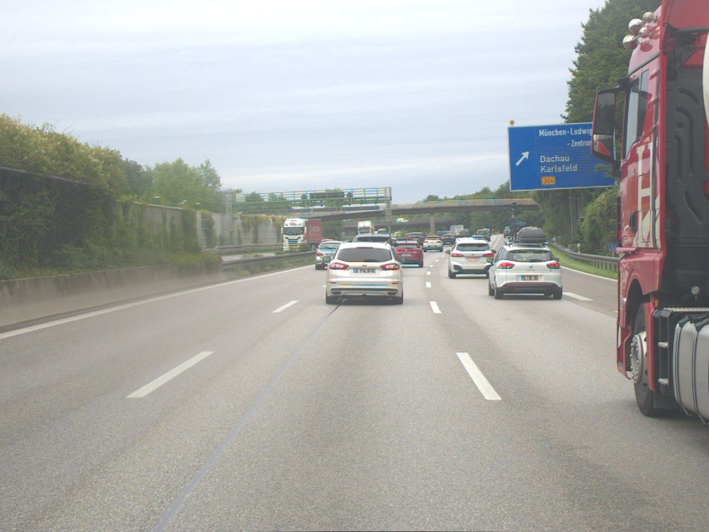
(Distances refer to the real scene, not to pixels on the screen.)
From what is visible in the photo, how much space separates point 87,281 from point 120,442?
69.9 ft

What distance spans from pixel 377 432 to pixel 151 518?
3841mm

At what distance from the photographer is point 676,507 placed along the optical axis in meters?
8.77

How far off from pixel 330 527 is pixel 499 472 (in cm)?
224

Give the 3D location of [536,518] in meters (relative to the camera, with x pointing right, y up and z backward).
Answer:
(1.00, -1.38, -8.38)

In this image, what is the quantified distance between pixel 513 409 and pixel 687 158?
339 cm

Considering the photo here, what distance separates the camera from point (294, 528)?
317 inches

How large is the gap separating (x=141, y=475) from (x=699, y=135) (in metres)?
4.65

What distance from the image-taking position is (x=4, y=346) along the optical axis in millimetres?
21280

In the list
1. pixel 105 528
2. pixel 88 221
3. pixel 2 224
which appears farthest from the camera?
pixel 88 221

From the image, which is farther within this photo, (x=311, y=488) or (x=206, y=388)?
(x=206, y=388)

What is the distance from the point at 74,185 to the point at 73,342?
43.2 ft

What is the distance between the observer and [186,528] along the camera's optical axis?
789cm

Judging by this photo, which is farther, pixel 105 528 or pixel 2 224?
pixel 2 224

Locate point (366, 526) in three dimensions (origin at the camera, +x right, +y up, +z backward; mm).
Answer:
(62, -1379, -8082)

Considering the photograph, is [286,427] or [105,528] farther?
[286,427]

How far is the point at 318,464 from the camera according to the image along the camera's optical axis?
33.5 ft

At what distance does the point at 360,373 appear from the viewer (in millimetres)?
17264

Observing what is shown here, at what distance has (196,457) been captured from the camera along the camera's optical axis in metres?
10.6

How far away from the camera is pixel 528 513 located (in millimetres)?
8482

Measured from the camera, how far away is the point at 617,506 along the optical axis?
8832 millimetres

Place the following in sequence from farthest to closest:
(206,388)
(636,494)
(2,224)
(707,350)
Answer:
(2,224) > (206,388) > (707,350) > (636,494)

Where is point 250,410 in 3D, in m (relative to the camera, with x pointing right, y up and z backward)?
(-0.93, -1.28, -13.52)
